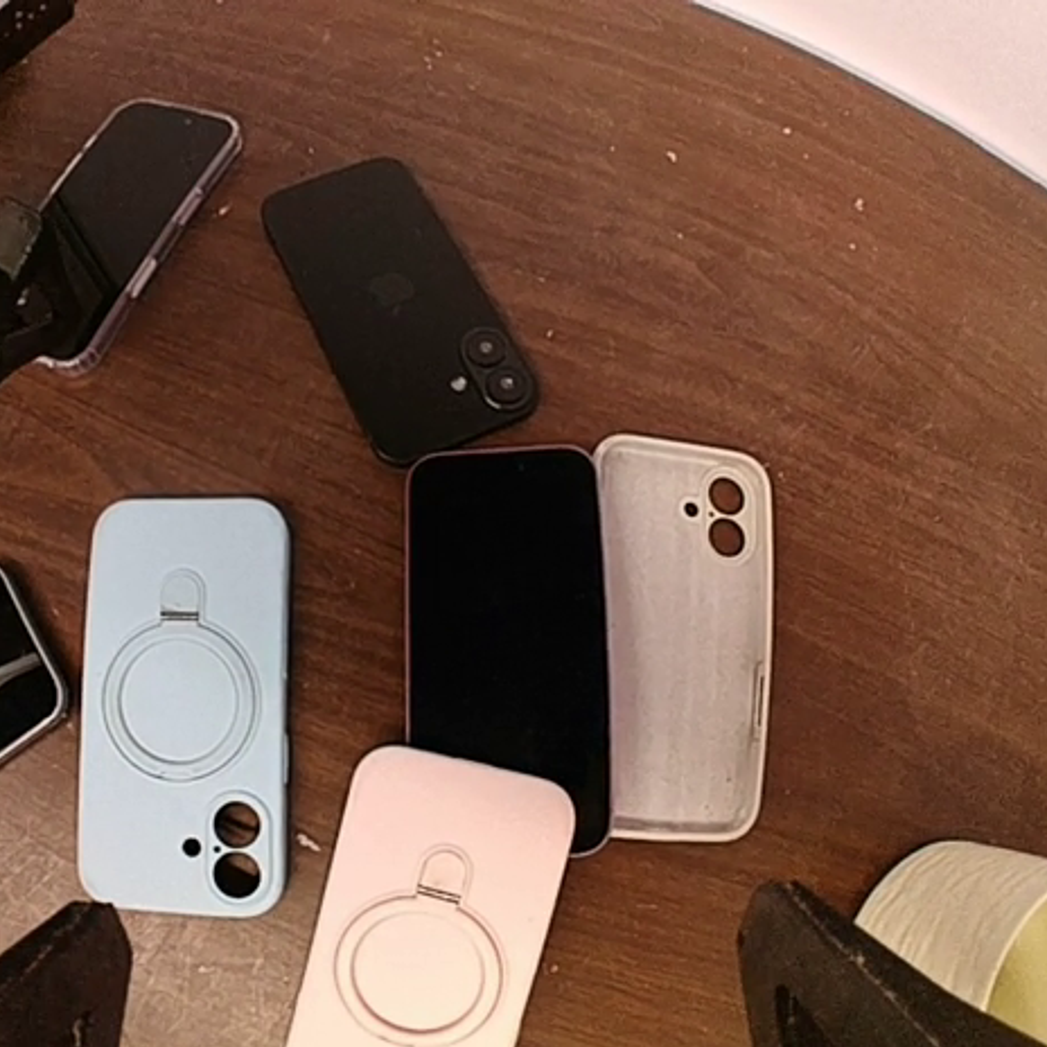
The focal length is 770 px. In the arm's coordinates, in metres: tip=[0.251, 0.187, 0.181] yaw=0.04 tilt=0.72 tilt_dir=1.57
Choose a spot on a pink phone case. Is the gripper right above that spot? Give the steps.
Pink phone case: pixel (450, 856)
Where the gripper would land: (417, 843)
Gap right in the picture ≈ 0.010 m
Gap up in the picture ≈ -0.003 m
Picture right, in the arm's axes = (cos(yaw), sin(yaw)) = (cos(0.04), sin(0.04)) = (0.999, 0.040)
Picture up, in the arm's axes = (-sin(yaw), cos(yaw)) = (-0.040, 0.999)
Move = gap right × picture right + gap up × picture up = 0.010 × (0.999, 0.040) + (-0.003) × (-0.040, 0.999) = (0.010, -0.003) m
Target = tip + move = (0.251, 0.187) + (0.010, -0.003) = (0.261, 0.184) m
Length of the move = √(0.010² + (-0.003)²) = 0.010 m
Lined up (within 0.02 m)? 0.010 < 0.02, so yes
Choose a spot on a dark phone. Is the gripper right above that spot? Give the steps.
Dark phone: pixel (425, 359)
Where the gripper would land: (417, 843)
Gap right in the picture ≈ 0.005 m
Gap up in the picture ≈ 0.181 m
Picture right, in the arm's axes = (cos(yaw), sin(yaw)) = (cos(0.04), sin(0.04)) = (0.999, 0.040)
Picture up, in the arm's axes = (-sin(yaw), cos(yaw)) = (-0.040, 0.999)
Move = gap right × picture right + gap up × picture up = 0.005 × (0.999, 0.040) + 0.181 × (-0.040, 0.999) = (-0.002, 0.181) m
Target = tip + move = (0.251, 0.187) + (-0.002, 0.181) = (0.249, 0.368) m
Length of the move = √((-0.002)² + 0.181²) = 0.181 m
Lined up (within 0.02 m)? 0.181 ≥ 0.02, so no
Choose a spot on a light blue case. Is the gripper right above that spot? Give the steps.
Light blue case: pixel (186, 666)
Where the gripper would land: (417, 843)
Gap right in the picture ≈ -0.081 m
Gap up in the picture ≈ 0.060 m
Picture right, in the arm's axes = (cos(yaw), sin(yaw)) = (cos(0.04), sin(0.04)) = (0.999, 0.040)
Picture up, in the arm's axes = (-sin(yaw), cos(yaw)) = (-0.040, 0.999)
Move = gap right × picture right + gap up × picture up = -0.081 × (0.999, 0.040) + 0.060 × (-0.040, 0.999) = (-0.083, 0.057) m
Target = tip + move = (0.251, 0.187) + (-0.083, 0.057) = (0.168, 0.244) m
Length of the move = √((-0.083)² + 0.057²) = 0.101 m
Lined up (within 0.02 m)? 0.101 ≥ 0.02, so no
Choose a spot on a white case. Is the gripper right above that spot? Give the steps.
White case: pixel (691, 610)
Where the gripper would land: (417, 843)
Gap right in the picture ≈ 0.105 m
Gap up in the picture ≈ 0.080 m
Picture right, in the arm's axes = (cos(yaw), sin(yaw)) = (cos(0.04), sin(0.04)) = (0.999, 0.040)
Picture up, in the arm's axes = (-sin(yaw), cos(yaw)) = (-0.040, 0.999)
Move = gap right × picture right + gap up × picture up = 0.105 × (0.999, 0.040) + 0.080 × (-0.040, 0.999) = (0.102, 0.084) m
Target = tip + move = (0.251, 0.187) + (0.102, 0.084) = (0.353, 0.271) m
Length of the move = √(0.102² + 0.084²) = 0.132 m
Lined up (within 0.02 m)? 0.132 ≥ 0.02, so no
